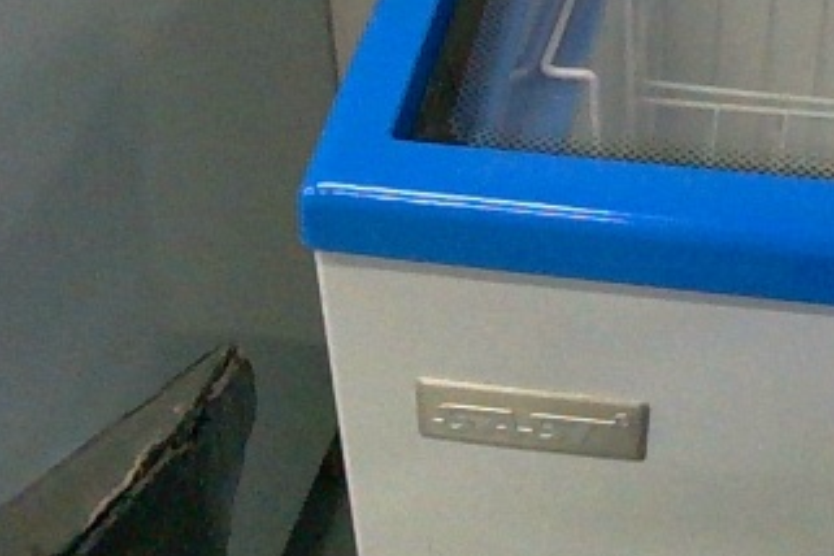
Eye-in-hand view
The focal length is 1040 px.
fingertips → the fridge at (780, 245) (inches): 7
